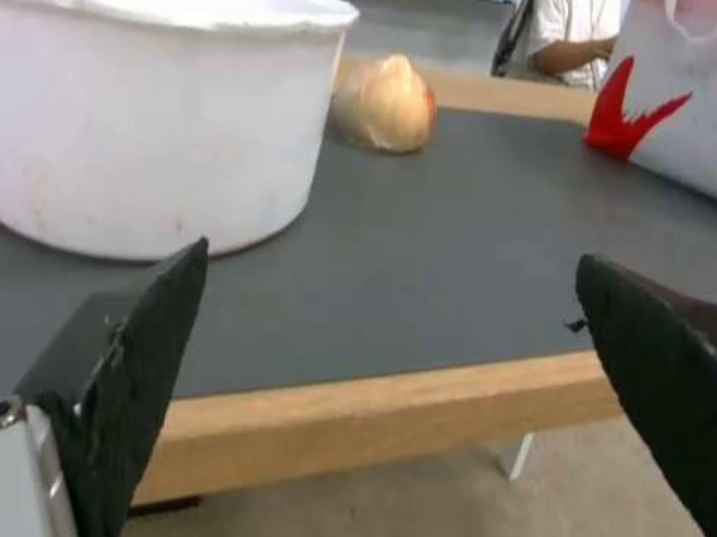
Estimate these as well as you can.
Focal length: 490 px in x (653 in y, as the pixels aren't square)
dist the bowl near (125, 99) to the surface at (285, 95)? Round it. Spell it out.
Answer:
Eight centimetres.
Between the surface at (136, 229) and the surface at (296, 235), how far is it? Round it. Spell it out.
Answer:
Nine centimetres.
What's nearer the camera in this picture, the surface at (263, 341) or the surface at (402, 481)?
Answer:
The surface at (263, 341).
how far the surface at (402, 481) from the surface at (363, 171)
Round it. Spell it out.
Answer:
Ninety-four centimetres.
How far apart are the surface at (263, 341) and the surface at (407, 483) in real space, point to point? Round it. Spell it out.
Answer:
One hundred seven centimetres.
